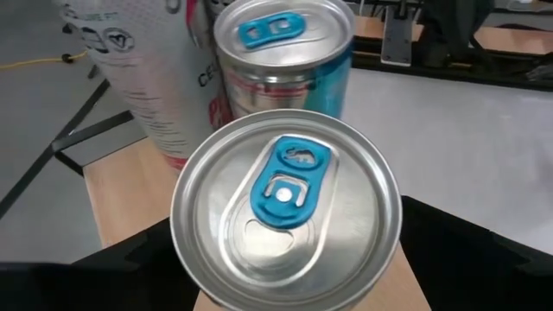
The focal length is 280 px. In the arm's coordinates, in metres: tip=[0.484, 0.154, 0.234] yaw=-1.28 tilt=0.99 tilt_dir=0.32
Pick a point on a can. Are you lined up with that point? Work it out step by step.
Can: at (285, 215)
Where the gripper would land if lowered vertically: (304, 207)
Offset right in the picture ≈ -0.007 m
Offset up in the picture ≈ -0.017 m
Picture right, in the arm's axes = (cos(yaw), sin(yaw)) = (cos(-1.28), sin(-1.28)) = (0.287, -0.958)
Picture up, in the arm's axes = (-sin(yaw), cos(yaw)) = (0.958, 0.287)
Move = offset right × picture right + offset up × picture up = -0.007 × (0.287, -0.958) + (-0.017) × (0.958, 0.287) = (-0.018, 0.002) m
New position = tip + move = (0.484, 0.154) + (-0.018, 0.002) = (0.466, 0.156) m
Length of the move = √((-0.018)² + 0.002²) = 0.018 m
Lined up (within 0.02 m)? 0.018 < 0.02, so yes
